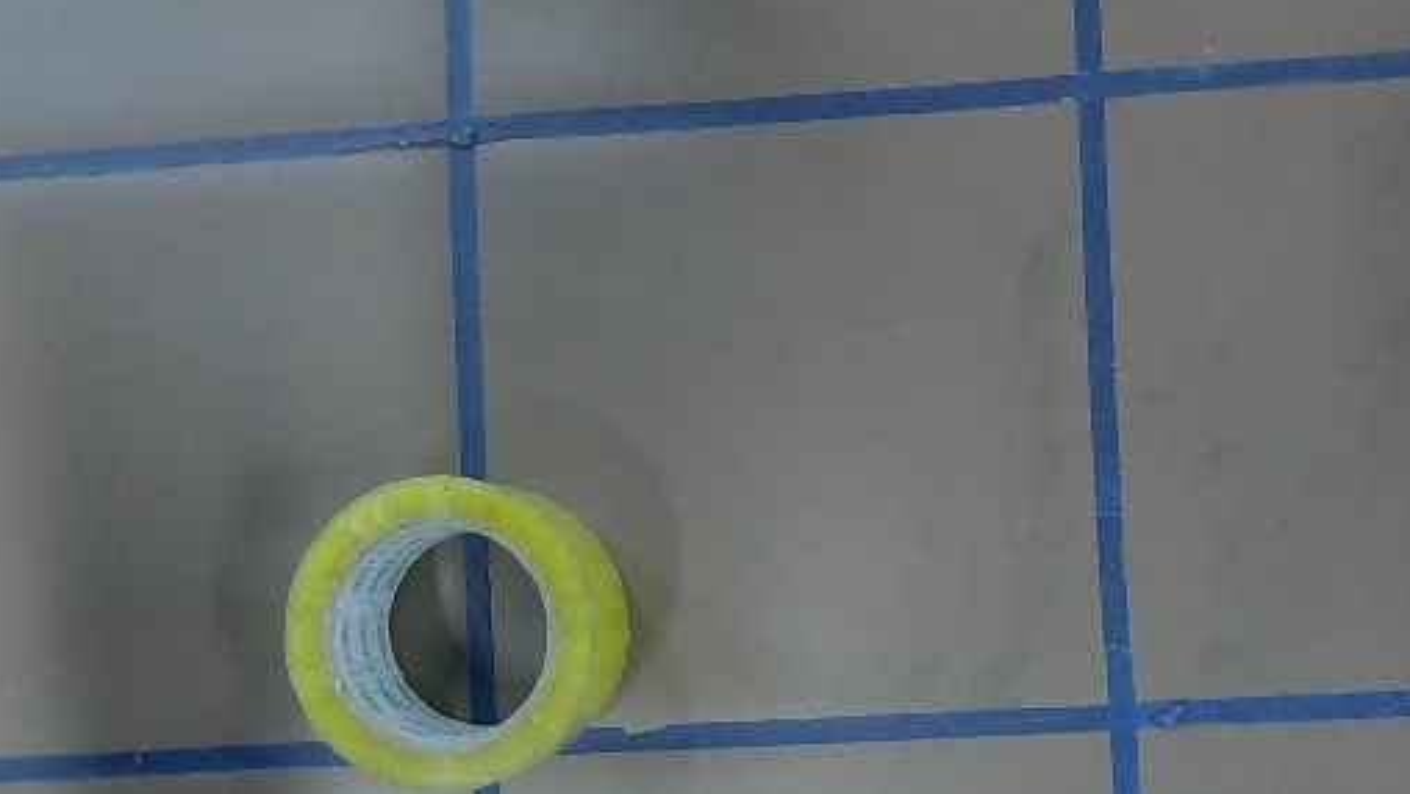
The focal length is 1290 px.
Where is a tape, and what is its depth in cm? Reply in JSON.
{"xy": [351, 687], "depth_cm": 45.2}
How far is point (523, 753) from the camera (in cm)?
44.7
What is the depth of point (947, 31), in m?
0.48
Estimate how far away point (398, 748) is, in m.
0.45
